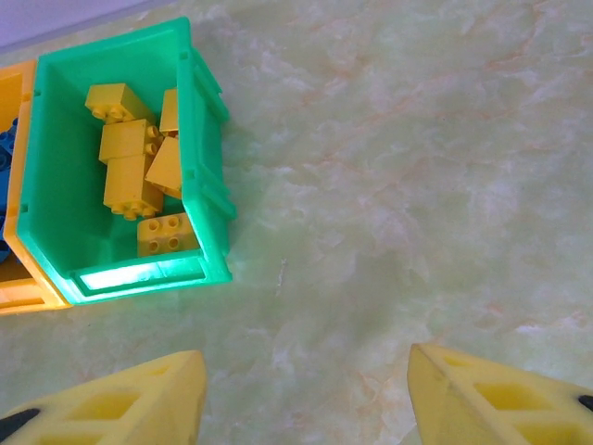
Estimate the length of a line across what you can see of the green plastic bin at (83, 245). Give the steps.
Actual size: about 18.3 cm
Edges: (102, 41), (140, 292)
Size in the image = sqrt((140 - 102)^2 + (292 - 41)^2) = 254 px
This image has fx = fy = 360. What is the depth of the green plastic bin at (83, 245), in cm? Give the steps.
Depth = focal length * actual size / size in the image = 360 * 18.3 / 254 = 25.9 cm
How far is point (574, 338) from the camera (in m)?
0.220
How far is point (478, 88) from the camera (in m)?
0.278
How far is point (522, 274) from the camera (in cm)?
23.5
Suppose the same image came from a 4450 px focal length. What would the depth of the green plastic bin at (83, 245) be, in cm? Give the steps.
Depth = focal length * actual size / size in the image = 4450 * 18.3 / 254 = 320.6 cm
